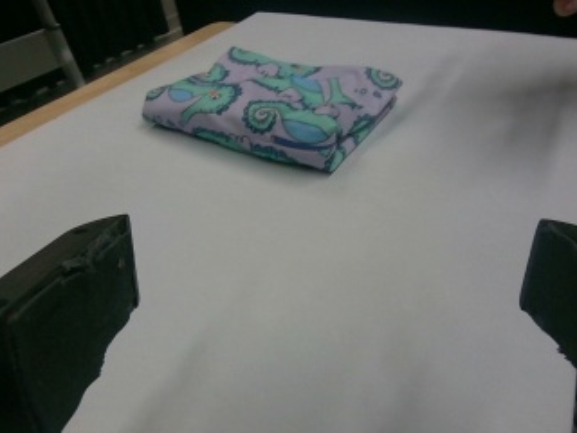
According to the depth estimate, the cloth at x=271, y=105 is 0.323 m from the camera.
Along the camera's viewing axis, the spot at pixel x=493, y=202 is 0.273 m out.
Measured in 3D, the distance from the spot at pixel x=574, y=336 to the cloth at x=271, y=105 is 0.281 m.
